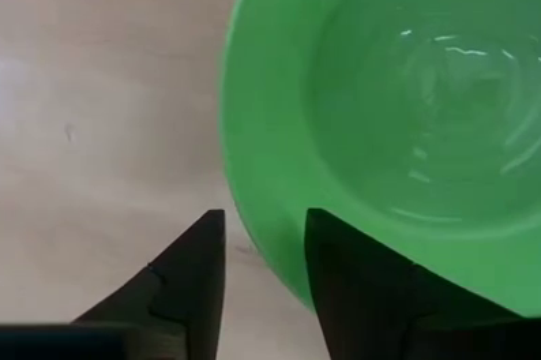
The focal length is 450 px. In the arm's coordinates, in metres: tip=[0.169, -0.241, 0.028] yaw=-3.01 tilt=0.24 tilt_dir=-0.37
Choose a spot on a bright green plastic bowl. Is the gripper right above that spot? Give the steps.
Bright green plastic bowl: at (465, 94)
Where the gripper would land: (273, 237)
Gap right in the image ≈ 0.049 m
Gap up in the image ≈ 0.033 m
Image right, in the arm's axes = (cos(yaw), sin(yaw)) = (cos(-3.01), sin(-3.01)) = (-0.991, -0.131)
Image up, in the arm's axes = (-sin(yaw), cos(yaw)) = (0.131, -0.991)
Move = gap right * image right + gap up * image up = 0.049 * (-0.991, -0.131) + 0.033 * (0.131, -0.991) = (-0.044, -0.039) m
New position = tip + move = (0.169, -0.241) + (-0.044, -0.039) = (0.125, -0.280) m
Length of the move = sqrt((-0.044)^2 + (-0.039)^2) = 0.059 m
Lined up (within 0.02 m)? 0.059 >= 0.02, so no
